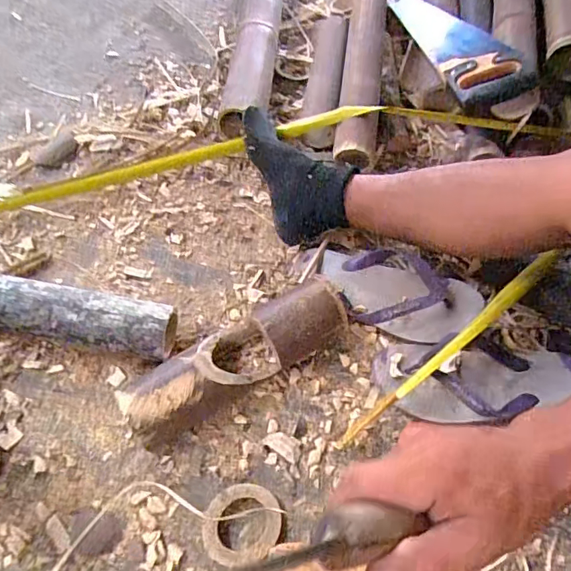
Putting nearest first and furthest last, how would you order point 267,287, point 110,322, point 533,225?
point 533,225, point 110,322, point 267,287

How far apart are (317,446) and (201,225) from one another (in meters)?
0.364

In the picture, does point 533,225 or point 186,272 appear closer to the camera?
point 533,225

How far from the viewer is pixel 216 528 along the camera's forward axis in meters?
0.513

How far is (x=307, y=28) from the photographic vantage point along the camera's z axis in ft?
3.369

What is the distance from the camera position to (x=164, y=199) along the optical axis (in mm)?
772

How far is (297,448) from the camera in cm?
56.9

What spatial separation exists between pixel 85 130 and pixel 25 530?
0.582 m

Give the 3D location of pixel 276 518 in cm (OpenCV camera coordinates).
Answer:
(-0.9, 24.8, 52.8)

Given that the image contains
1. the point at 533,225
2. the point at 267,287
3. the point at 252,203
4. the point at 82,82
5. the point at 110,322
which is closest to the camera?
the point at 533,225

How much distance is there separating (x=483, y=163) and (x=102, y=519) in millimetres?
565

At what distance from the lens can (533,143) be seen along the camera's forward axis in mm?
766

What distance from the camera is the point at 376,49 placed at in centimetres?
84.8

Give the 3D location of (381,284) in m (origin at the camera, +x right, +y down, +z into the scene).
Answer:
(0.131, -0.001, 0.670)

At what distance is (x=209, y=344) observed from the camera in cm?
58.9

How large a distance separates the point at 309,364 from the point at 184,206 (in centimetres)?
31.9

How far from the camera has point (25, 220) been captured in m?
0.739

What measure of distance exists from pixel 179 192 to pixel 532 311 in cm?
53.5

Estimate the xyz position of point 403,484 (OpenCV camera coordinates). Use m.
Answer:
(0.065, 0.109, 0.269)

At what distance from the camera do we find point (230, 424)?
0.585m

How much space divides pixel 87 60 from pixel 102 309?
0.578 meters

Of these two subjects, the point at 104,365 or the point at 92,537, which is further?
the point at 104,365

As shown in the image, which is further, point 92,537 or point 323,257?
point 323,257
